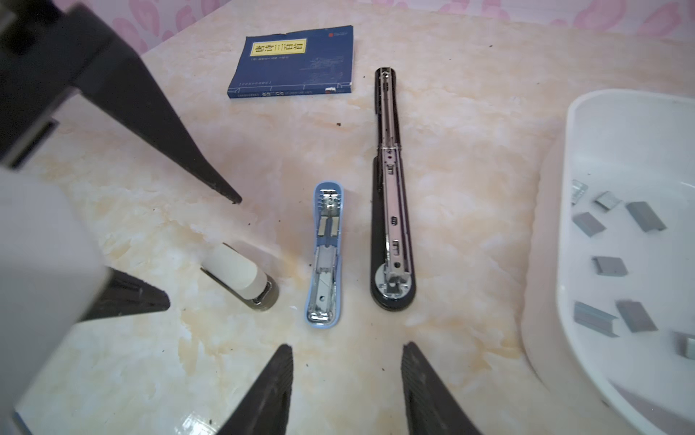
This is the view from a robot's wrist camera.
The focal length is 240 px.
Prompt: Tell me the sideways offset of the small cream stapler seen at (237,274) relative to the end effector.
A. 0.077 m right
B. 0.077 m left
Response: B.

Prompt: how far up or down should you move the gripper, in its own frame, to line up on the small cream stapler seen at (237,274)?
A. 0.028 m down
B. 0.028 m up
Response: A.

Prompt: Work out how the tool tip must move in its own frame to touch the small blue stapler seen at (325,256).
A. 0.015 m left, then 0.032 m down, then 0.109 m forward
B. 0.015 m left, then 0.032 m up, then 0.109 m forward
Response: A.

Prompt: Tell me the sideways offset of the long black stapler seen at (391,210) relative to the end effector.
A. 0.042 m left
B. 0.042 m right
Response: B.

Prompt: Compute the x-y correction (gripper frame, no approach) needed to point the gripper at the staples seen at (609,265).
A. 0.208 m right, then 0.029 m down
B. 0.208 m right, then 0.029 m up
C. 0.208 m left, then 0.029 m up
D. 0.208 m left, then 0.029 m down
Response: A.

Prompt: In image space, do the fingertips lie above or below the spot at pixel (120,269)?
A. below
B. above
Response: A.

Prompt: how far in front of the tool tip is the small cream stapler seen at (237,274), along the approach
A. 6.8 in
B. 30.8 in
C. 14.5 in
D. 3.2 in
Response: D.

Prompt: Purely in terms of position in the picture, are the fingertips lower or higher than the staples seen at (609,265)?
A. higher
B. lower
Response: B.

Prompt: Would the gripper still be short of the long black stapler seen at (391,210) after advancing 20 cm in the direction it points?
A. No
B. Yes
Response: A.

